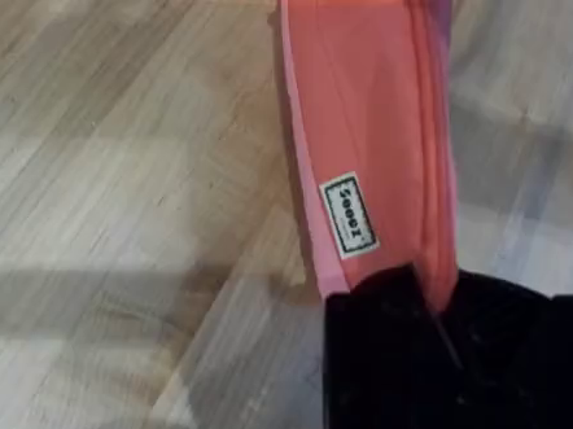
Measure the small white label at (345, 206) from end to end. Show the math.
Actual span ≈ 3.4 cm
Opposite edges: (336, 178), (361, 253)
Apparent span = √((361 − 336)² + (253 − 178)²) = 79 px
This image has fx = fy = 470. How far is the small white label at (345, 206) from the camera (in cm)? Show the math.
Depth = focal length × actual span / apparent span = 470 × 3.4 / 79 = 20.2 cm
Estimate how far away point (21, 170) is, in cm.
21.4
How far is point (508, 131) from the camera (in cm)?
31.8
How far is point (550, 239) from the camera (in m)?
0.31
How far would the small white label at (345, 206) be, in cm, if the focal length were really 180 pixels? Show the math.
Depth = focal length × actual span / apparent span = 180 × 3.4 / 79 = 7.7 cm
